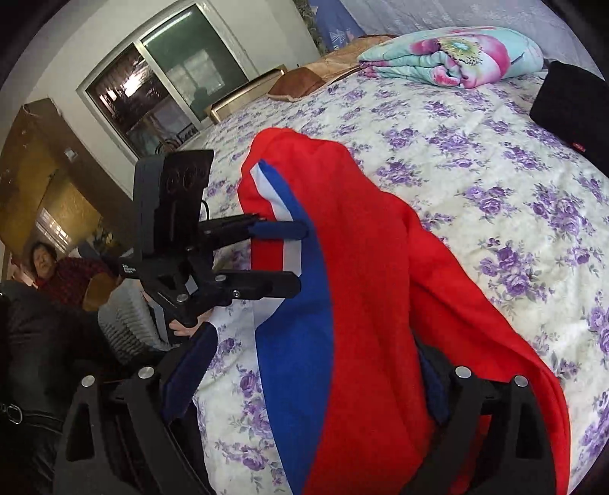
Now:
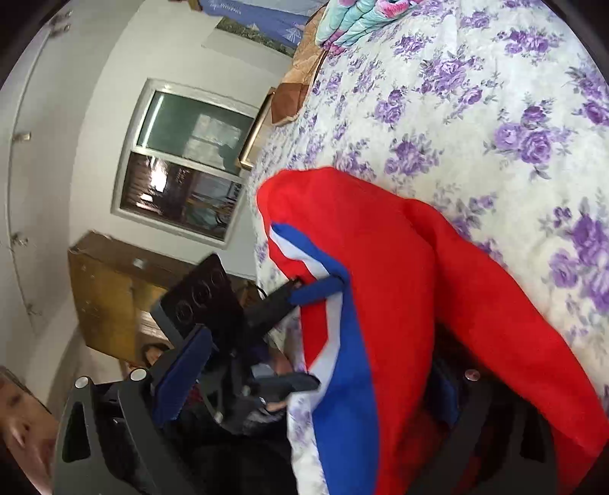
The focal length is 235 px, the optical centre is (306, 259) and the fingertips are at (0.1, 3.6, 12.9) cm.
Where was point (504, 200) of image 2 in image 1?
[459, 222]
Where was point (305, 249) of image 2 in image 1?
[280, 194]
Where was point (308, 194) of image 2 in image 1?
[314, 154]
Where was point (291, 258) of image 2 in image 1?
[262, 196]
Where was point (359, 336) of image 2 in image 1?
[322, 274]
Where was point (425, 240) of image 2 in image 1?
[402, 222]
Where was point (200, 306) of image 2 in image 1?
[184, 187]
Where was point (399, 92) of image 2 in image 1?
[411, 132]
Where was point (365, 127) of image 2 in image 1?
[373, 139]
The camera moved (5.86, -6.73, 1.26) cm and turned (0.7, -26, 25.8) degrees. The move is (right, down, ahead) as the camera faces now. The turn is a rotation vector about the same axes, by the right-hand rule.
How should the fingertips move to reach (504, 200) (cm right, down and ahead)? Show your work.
In image 1: (459, 222)
Lens distortion: too large to triangulate
Depth by eye ~ 8.7 cm
Right of the camera ~ 10.3 cm
Down from the camera ~ -3.1 cm
From the fingertips = (right, down, depth) - fingertips = (10.3, -3.1, 8.7) - (0.1, 3.6, 12.9) = (10.2, -6.7, -4.2) cm
Is that point where the fingertips would close? no
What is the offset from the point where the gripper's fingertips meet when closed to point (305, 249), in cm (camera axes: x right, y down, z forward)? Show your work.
In image 1: (280, 194)
Lens distortion: small
With the camera's turn undone = (280, 194) rotated by (-0.7, 26, -25.8) degrees = (359, 189)
Shift in y = 189 - 249 = -60 px
Pixels from centre = 189 - 259 = -70 px
Depth = (focal length * move down - pixels from centre * move ahead) / shift = (235 * (-6.73) - (-70) * 1.26) / (-60) = (-1581.55 - (-88.2)) / (-60) = -1493.35 / (-60) = 24.9 cm
Right of the camera = (x - centre x) * depth / focal length = (305 - 306) * 24.9 / 235 = -0.1 cm
Down from the camera = (y - centre y) * depth / focal length = (249 - 259) * 24.9 / 235 = -1.1 cm
From the fingertips = (right, down, depth) - fingertips = (-0.1, -1.1, 24.9) - (0.1, 3.6, 12.9) = (-0.2, -4.7, 12.0) cm
Is that point where the fingertips would close? no
